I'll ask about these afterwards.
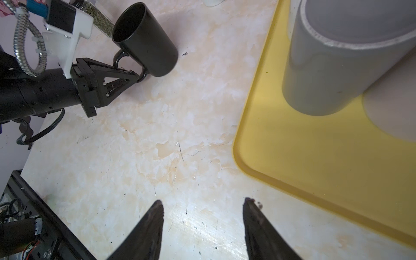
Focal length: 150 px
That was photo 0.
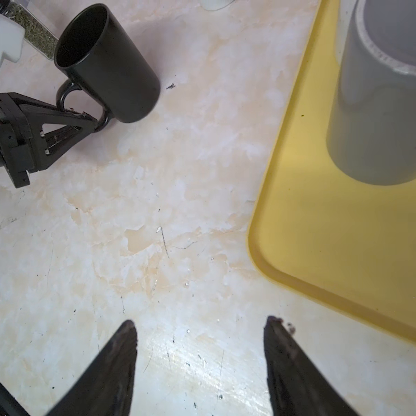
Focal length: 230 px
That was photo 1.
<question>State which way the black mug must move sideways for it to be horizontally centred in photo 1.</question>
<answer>Right.</answer>
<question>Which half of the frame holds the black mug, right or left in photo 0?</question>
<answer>Left.</answer>
